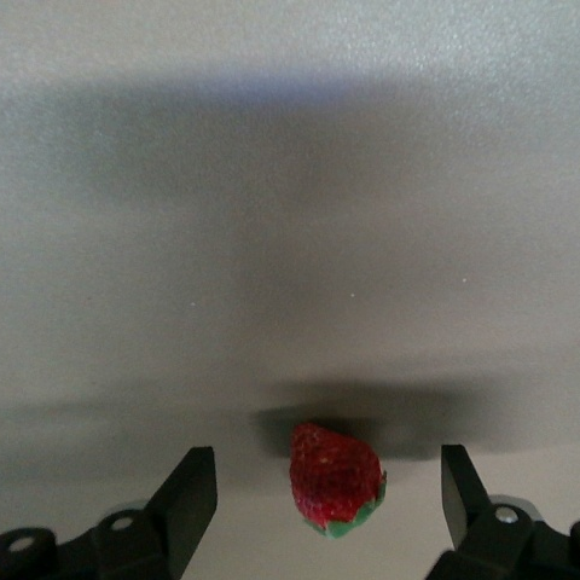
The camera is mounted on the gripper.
**What distance lies between the red strawberry and the tips of the gripper? In inches, please.**
Approx. 0.6 inches.

